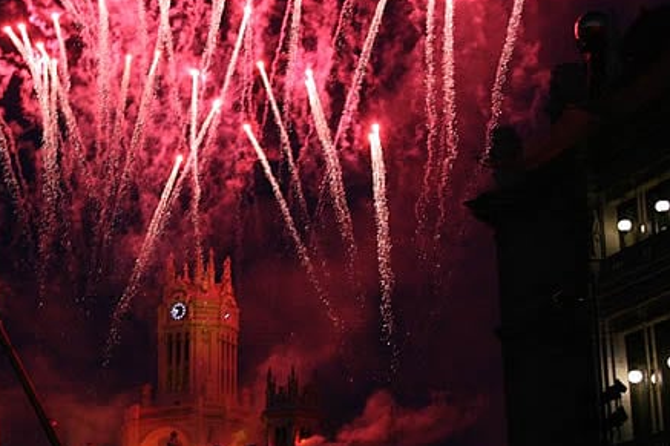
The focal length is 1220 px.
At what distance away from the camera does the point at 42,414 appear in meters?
9.79

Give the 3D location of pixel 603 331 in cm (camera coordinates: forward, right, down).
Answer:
(3658, 795, 323)

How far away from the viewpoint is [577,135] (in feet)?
127

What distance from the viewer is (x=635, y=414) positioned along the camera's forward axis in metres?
35.6

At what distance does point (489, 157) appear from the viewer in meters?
43.3

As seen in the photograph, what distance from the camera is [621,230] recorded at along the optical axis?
36978mm

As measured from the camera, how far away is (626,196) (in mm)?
36919

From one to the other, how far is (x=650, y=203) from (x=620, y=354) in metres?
4.56

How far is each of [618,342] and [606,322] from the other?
68 centimetres

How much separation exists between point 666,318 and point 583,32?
611 inches

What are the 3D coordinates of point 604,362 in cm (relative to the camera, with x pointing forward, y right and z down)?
(3611, 789, 408)

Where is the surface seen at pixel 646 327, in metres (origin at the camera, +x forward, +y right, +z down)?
(35.37, 8.90, 2.98)

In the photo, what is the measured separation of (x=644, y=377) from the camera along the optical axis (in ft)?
116

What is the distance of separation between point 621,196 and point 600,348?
4.70 m

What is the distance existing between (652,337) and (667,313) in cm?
102

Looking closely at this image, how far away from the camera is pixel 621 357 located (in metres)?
36.4

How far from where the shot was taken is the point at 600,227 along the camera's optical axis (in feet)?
123
